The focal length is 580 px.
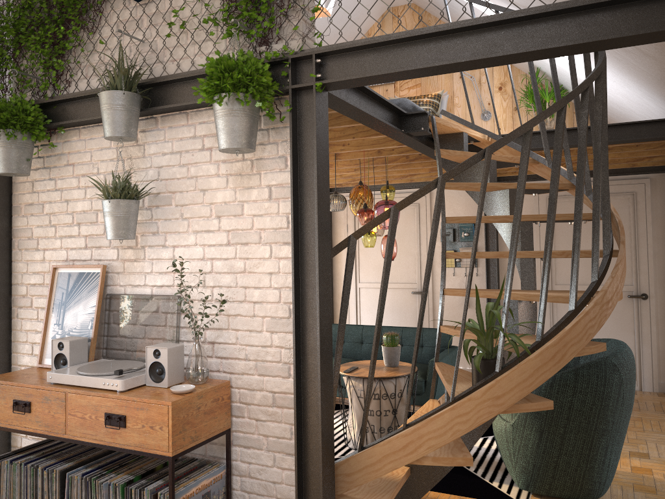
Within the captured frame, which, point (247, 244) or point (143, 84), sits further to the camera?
point (143, 84)

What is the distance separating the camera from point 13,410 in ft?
9.46

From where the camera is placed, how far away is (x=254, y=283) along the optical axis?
283 centimetres

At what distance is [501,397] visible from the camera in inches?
101

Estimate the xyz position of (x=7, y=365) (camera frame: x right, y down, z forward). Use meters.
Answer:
(-2.02, 0.87, 3.57)

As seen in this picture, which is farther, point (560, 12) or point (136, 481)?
point (136, 481)

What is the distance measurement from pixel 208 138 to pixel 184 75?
0.34m

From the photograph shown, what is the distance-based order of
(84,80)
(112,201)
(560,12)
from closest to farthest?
(560,12)
(112,201)
(84,80)

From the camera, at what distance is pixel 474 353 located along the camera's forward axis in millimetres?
7031

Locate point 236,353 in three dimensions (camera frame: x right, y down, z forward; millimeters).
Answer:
(-477, 641, 2868)

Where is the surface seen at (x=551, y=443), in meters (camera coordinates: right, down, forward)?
(1.34, 1.34, 3.52)

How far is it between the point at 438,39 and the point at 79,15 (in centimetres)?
221

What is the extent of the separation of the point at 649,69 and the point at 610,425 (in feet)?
7.51

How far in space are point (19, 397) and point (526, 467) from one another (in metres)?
2.97

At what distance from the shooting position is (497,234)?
6871mm

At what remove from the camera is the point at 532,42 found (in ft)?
7.43

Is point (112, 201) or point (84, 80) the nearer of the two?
point (112, 201)

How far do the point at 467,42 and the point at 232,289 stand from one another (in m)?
1.60

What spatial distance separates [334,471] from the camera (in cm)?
266

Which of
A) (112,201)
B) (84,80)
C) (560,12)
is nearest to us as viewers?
(560,12)

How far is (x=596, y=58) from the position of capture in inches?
139

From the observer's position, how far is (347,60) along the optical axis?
2609mm

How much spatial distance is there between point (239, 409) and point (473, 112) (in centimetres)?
529
